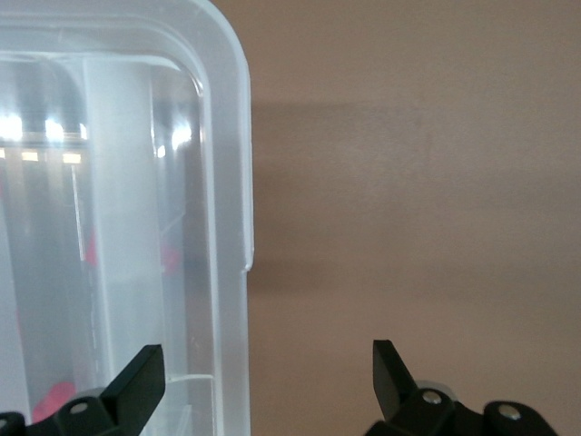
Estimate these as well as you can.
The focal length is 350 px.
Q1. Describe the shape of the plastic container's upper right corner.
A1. The corner is rounded.

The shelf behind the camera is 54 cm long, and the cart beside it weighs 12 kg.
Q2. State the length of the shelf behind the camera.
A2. The shelf behind the camera is 54 cm long.

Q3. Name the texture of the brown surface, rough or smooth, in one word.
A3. Smooth

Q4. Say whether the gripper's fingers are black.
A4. Yes, they are black.

Q5. How far is the lid near [228, 228] from where the picture was taken?
A5. 30.6 centimeters

